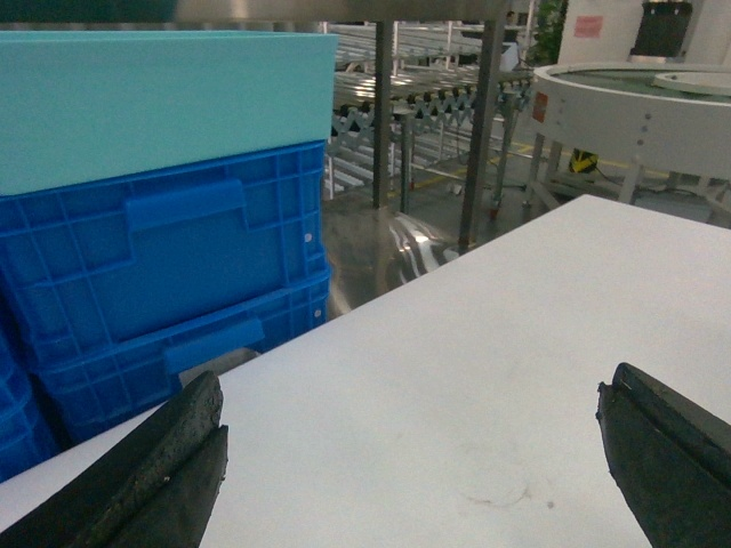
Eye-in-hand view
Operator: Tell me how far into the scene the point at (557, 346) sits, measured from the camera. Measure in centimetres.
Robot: 53.0cm or so.
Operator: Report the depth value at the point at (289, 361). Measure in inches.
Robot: Its depth is about 19.8in.
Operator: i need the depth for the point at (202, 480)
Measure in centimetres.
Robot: It's about 9.2cm away.
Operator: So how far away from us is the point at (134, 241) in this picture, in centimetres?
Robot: I'd say 41.1cm.
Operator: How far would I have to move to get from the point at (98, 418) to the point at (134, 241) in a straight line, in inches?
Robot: Roughly 7.4in.
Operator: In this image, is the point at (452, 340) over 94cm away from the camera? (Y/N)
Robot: N
